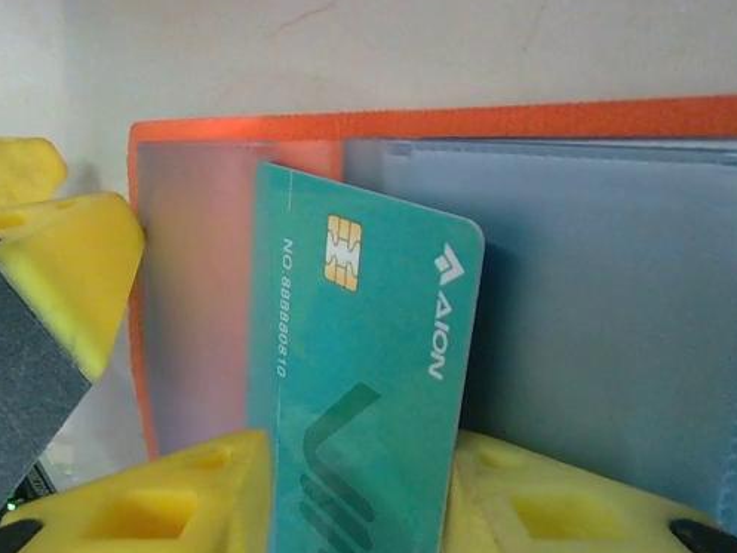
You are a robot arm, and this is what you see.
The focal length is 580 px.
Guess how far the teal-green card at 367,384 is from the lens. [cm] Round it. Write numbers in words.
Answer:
nine centimetres
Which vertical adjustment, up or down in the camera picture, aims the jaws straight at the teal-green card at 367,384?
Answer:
up
